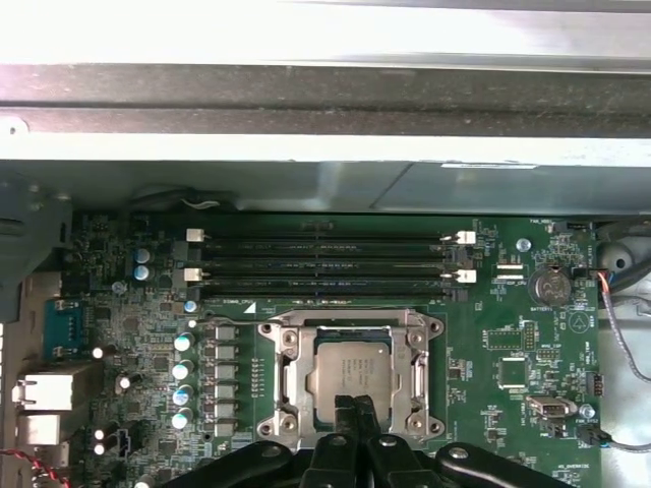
the green motherboard seen at (509, 347) depth from viewpoint: 22.8 centimetres
distance from camera to point (307, 35): 25.0 centimetres
sensor-to-point (320, 328) distance: 21.9 centimetres
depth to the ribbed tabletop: ribbed tabletop not visible
depth to the thin silvery metal cpu cover: 21.8 centimetres
